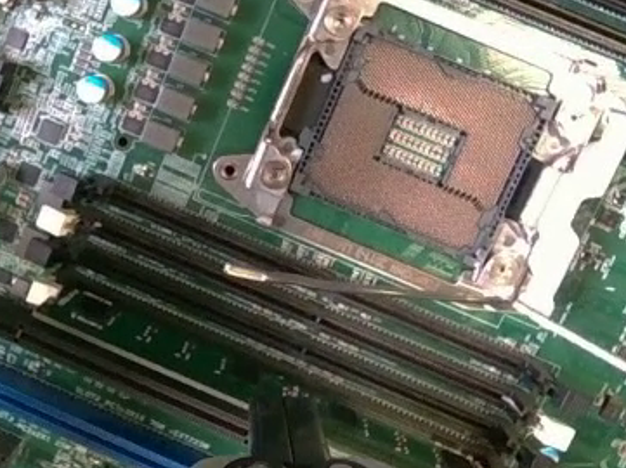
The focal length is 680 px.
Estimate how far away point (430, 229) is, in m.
0.20
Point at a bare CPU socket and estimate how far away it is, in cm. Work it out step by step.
Pixel: (418, 141)
Endpoints: (325, 106), (518, 184)
Size in pixels = √((518 - 325)² + (184 - 106)²) = 208 px
Real size ≈ 5.9 cm
Distance = focal length · real size / size in pixels = 680 · 5.9 / 208 = 19.3 cm
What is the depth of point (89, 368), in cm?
20.0
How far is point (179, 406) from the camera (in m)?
0.20
